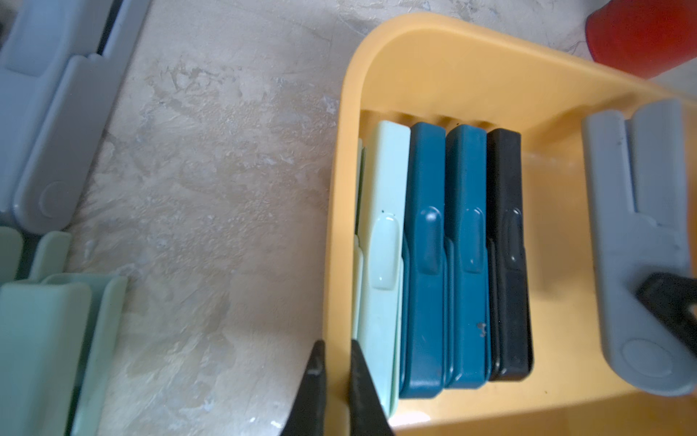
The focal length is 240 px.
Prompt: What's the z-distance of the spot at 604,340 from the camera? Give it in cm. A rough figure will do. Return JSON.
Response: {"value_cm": 13}

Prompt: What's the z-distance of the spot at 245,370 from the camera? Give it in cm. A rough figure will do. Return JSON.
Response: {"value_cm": 13}

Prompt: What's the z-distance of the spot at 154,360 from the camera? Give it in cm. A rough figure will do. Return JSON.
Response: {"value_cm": 12}

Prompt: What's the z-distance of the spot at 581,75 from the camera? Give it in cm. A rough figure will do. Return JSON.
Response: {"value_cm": 13}

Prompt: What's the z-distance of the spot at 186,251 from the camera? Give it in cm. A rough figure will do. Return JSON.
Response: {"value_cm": 13}

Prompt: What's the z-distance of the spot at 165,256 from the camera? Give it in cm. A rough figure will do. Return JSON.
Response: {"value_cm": 13}

